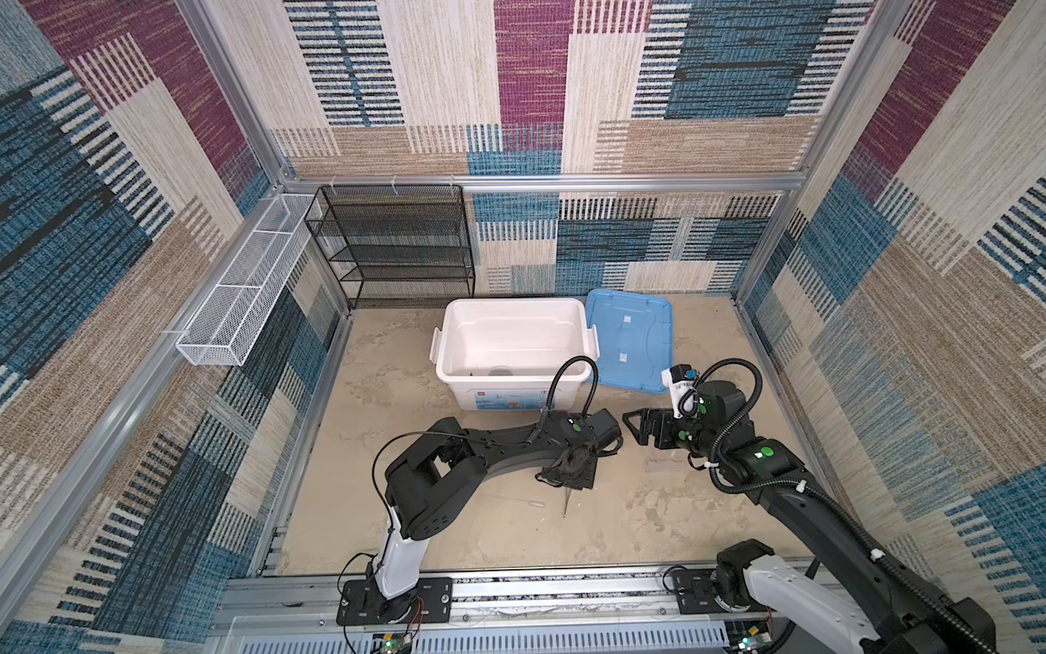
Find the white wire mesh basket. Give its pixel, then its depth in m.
(226, 330), 0.715 m
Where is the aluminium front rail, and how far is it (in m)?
(633, 598), 0.756 m
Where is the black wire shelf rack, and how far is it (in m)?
(382, 243), 1.122 m
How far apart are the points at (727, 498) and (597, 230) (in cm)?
71.1
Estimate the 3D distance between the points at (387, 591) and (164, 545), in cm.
35.8
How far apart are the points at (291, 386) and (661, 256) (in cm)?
103.1
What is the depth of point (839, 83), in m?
0.840
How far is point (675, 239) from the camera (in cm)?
114.0
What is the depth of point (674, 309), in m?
1.216
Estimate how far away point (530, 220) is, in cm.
108.5
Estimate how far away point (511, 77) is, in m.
0.813
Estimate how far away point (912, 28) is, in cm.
72.1
